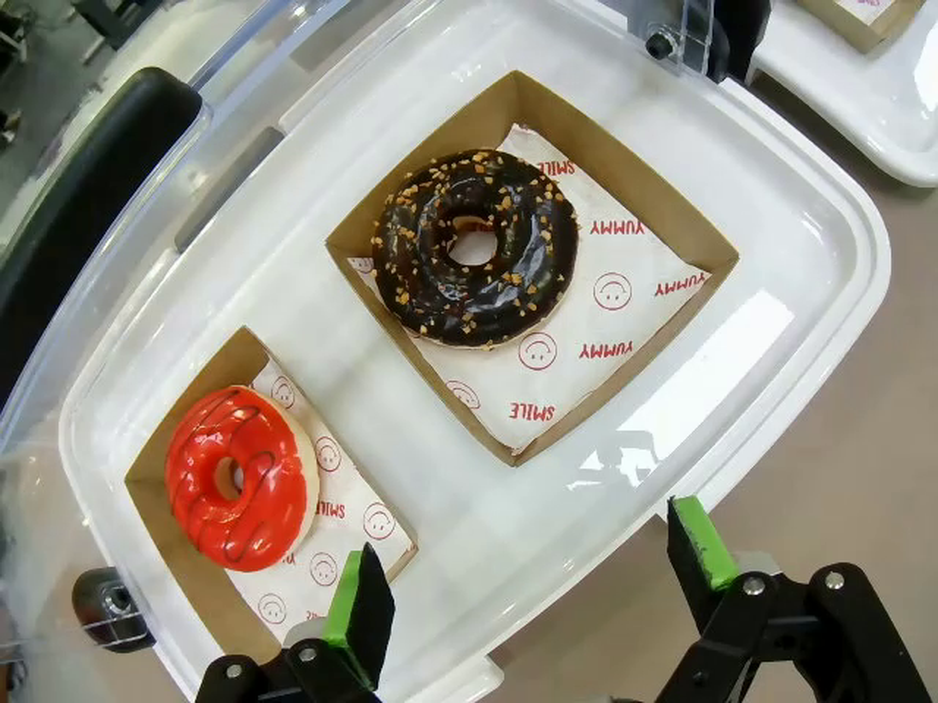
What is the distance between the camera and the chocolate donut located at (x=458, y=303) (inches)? Roughly 8.9 in
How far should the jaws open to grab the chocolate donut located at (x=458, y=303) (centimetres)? Roughly 9.2 cm
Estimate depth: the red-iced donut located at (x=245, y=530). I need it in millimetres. Roughly 236 mm
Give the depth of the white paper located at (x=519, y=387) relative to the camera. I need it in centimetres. Roughly 23.4 cm
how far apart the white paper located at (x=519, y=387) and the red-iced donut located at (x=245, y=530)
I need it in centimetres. Roughly 15.0 cm
